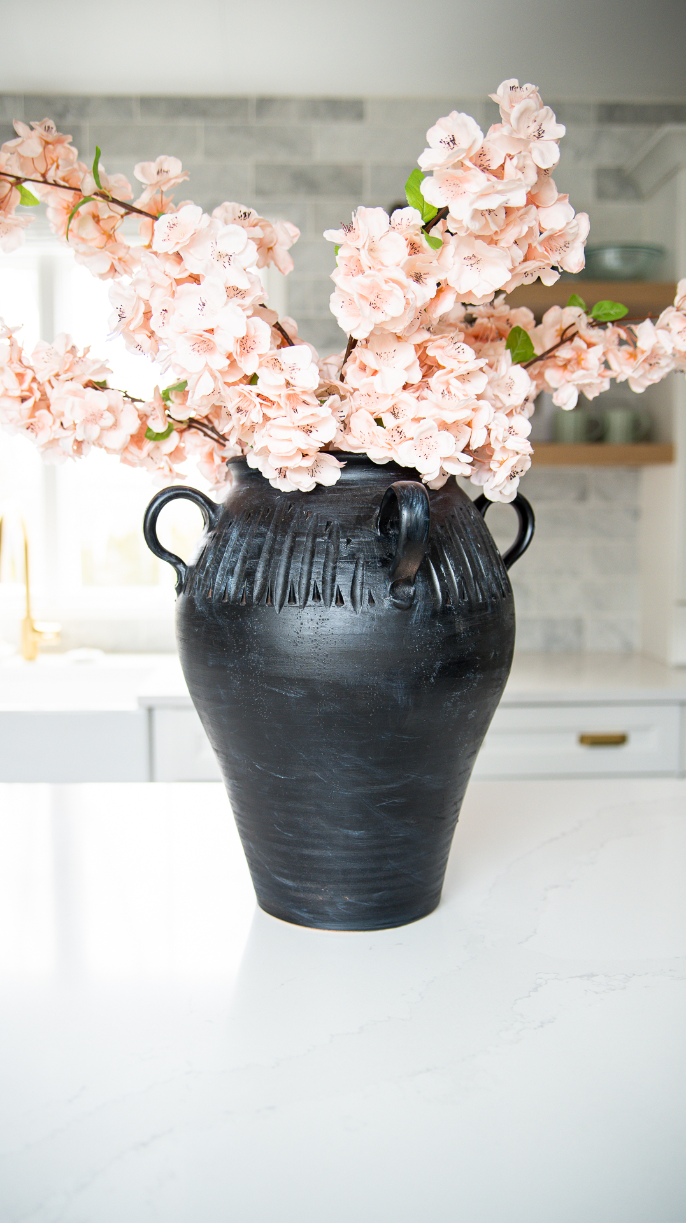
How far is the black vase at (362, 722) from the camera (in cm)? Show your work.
Edge pixels: (344, 455), (344, 928)
Real span ≈ 31.7 cm
Span in pixels = 928 - 455 = 473 px
Focal length ≈ 910 px
Depth = focal length * real span / span in pixels = 910 * 31.7 / 473 = 61.0 cm
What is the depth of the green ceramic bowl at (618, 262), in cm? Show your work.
Edge pixels: (585, 258), (662, 258)
Real span ≈ 20.9 cm
Span in pixels = 662 - 585 = 77 px
Depth = focal length * real span / span in pixels = 910 * 20.9 / 77 = 247.0 cm
